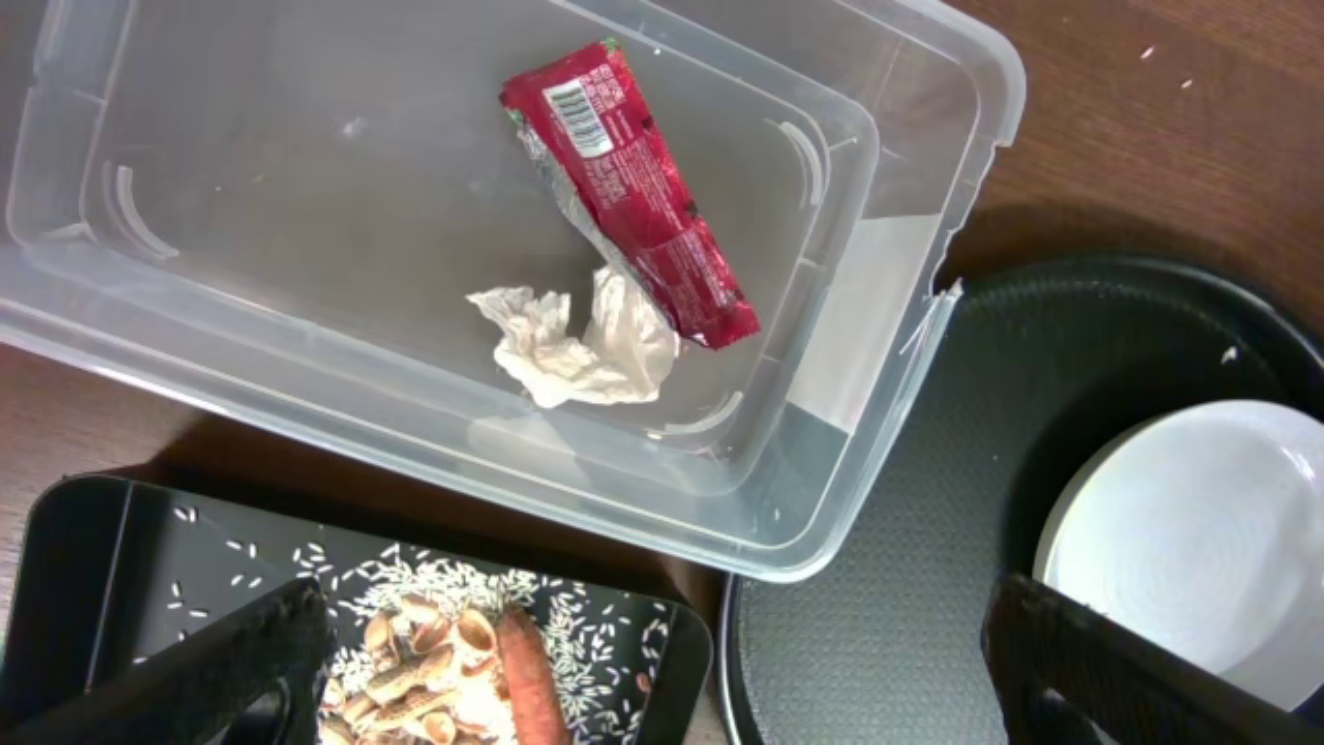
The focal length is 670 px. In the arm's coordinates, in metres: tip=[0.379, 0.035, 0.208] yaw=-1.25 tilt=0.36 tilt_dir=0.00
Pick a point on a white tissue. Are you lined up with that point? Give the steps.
White tissue: at (605, 371)
Where the gripper would land: (608, 404)
Gap right in the image ≈ -0.001 m
Gap up in the image ≈ 0.014 m
Image right, in the arm's axes = (cos(yaw), sin(yaw)) = (cos(-1.25), sin(-1.25)) = (0.315, -0.949)
Image up, in the arm's axes = (-sin(yaw), cos(yaw)) = (0.949, 0.315)
Move = gap right × image right + gap up × image up = -0.001 × (0.315, -0.949) + 0.014 × (0.949, 0.315) = (0.013, 0.005) m
New position = tip + move = (0.379, 0.035) + (0.013, 0.005) = (0.392, 0.040) m
Length of the move = √(0.013² + 0.005²) = 0.014 m
Lined up (within 0.02 m)? 0.014 < 0.02, so yes
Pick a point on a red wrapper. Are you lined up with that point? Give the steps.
Red wrapper: at (576, 106)
Where the gripper would land: (608, 404)
Gap right in the image ≈ -0.012 m
Gap up in the image ≈ 0.120 m
Image right, in the arm's axes = (cos(yaw), sin(yaw)) = (cos(-1.25), sin(-1.25)) = (0.315, -0.949)
Image up, in the arm's axes = (-sin(yaw), cos(yaw)) = (0.949, 0.315)
Move = gap right × image right + gap up × image up = -0.012 × (0.315, -0.949) + 0.120 × (0.949, 0.315) = (0.110, 0.049) m
New position = tip + move = (0.379, 0.035) + (0.110, 0.049) = (0.489, 0.084) m
Length of the move = √(0.110² + 0.049²) = 0.120 m
Lined up (within 0.02 m)? 0.120 ≥ 0.02, so no
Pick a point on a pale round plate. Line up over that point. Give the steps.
Pale round plate: at (1184, 534)
Where the gripper would land: (608, 404)
Gap right in the image ≈ 0.307 m
Gap up in the image ≈ -0.080 m
Image right, in the arm's axes = (cos(yaw), sin(yaw)) = (cos(-1.25), sin(-1.25)) = (0.315, -0.949)
Image up, in the arm's axes = (-sin(yaw), cos(yaw)) = (0.949, 0.315)
Move = gap right × image right + gap up × image up = 0.307 × (0.315, -0.949) + (-0.080) × (0.949, 0.315) = (0.021, -0.317) m
New position = tip + move = (0.379, 0.035) + (0.021, -0.317) = (0.400, -0.282) m
Length of the move = √(0.021² + (-0.317)²) = 0.318 m
Already lined up (within 0.02 m)? 0.318 ≥ 0.02, so no
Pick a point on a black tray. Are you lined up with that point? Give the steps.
Black tray: at (116, 545)
Where the gripper would land: (608, 404)
Gap right in the image ≈ -0.211 m
Gap up in the image ≈ -0.064 m
Image right, in the arm's axes = (cos(yaw), sin(yaw)) = (cos(-1.25), sin(-1.25)) = (0.315, -0.949)
Image up, in the arm's axes = (-sin(yaw), cos(yaw)) = (0.949, 0.315)
Move = gap right × image right + gap up × image up = -0.211 × (0.315, -0.949) + (-0.064) × (0.949, 0.315) = (-0.127, 0.180) m
New position = tip + move = (0.379, 0.035) + (-0.127, 0.180) = (0.252, 0.215) m
Length of the move = √((-0.127)² + 0.180²) = 0.220 m
Lined up (within 0.02 m)? 0.220 ≥ 0.02, so no
